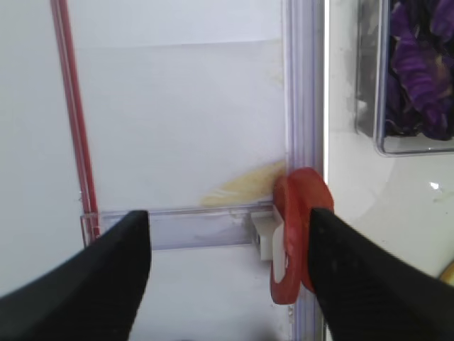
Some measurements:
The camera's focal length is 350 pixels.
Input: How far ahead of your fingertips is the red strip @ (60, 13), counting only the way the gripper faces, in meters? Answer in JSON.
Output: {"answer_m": 0.164}
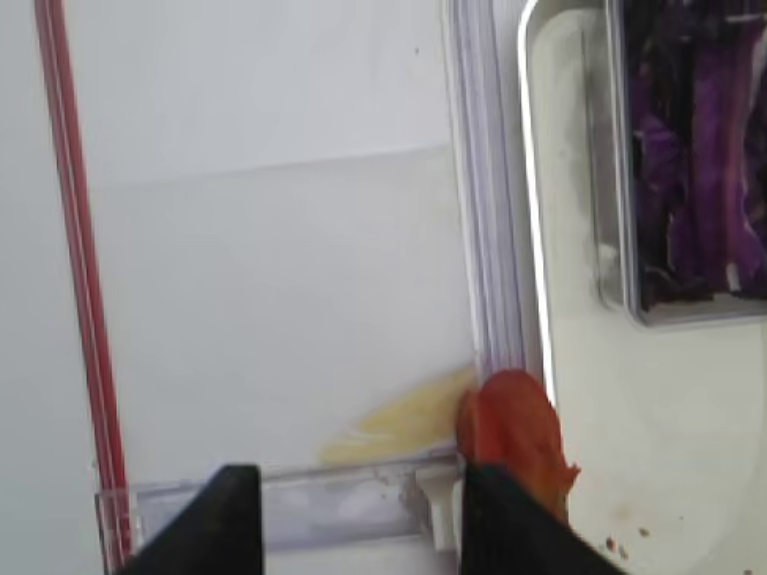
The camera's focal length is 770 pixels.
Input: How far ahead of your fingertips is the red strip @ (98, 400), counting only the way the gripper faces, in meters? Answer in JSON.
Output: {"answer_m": 0.194}
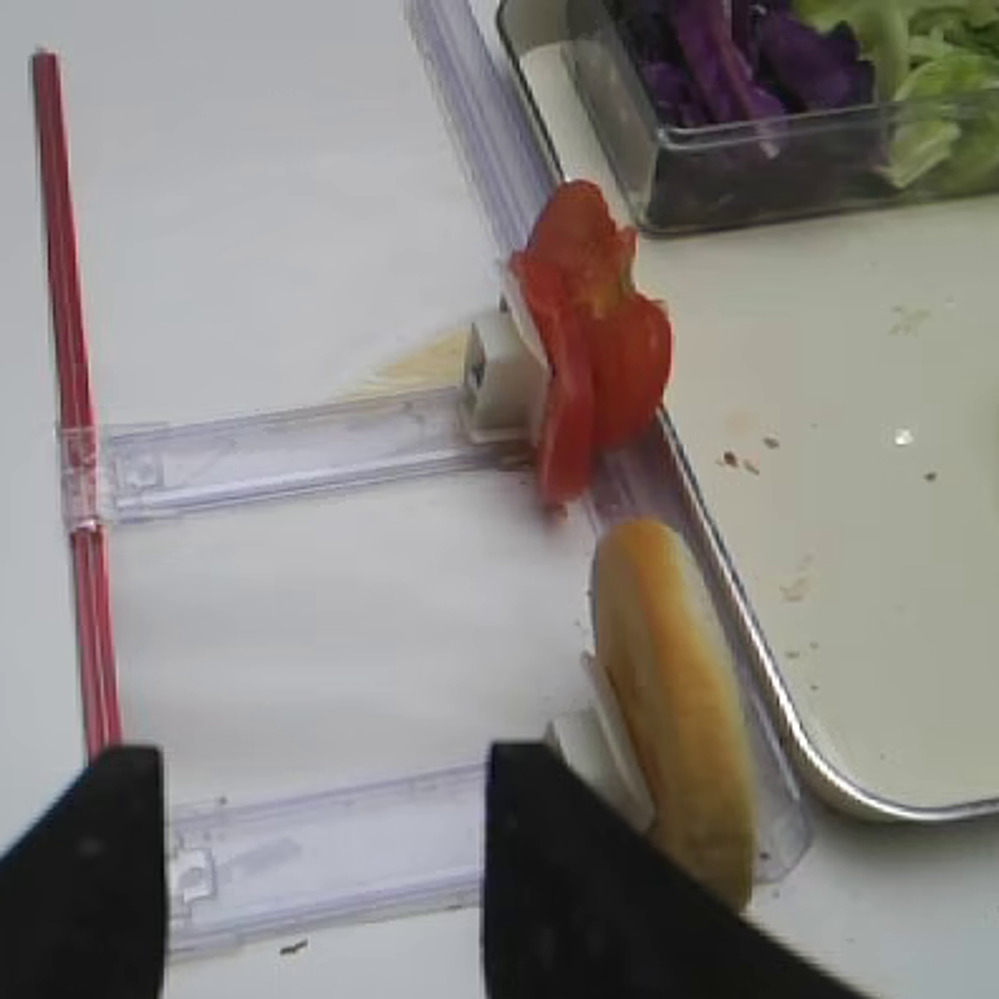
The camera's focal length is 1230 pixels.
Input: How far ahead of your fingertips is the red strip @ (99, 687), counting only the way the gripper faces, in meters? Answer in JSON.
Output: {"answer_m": 0.222}
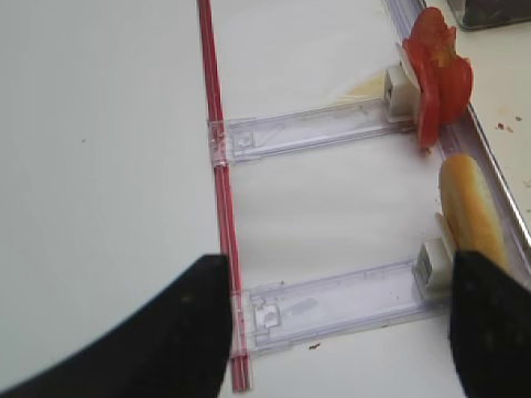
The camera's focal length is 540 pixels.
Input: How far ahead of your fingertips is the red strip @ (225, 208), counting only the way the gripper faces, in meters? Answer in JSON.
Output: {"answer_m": 0.236}
